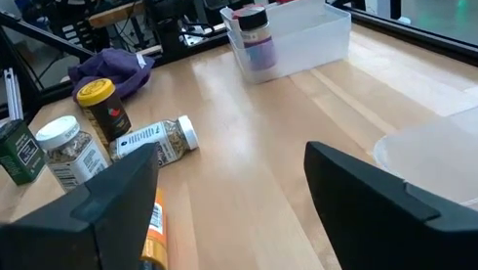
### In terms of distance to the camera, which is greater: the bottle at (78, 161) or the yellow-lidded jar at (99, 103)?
The yellow-lidded jar is further.

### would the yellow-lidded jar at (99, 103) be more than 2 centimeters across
yes

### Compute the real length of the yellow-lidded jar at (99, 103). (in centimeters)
I make the yellow-lidded jar at (99, 103) about 8.1 centimeters.

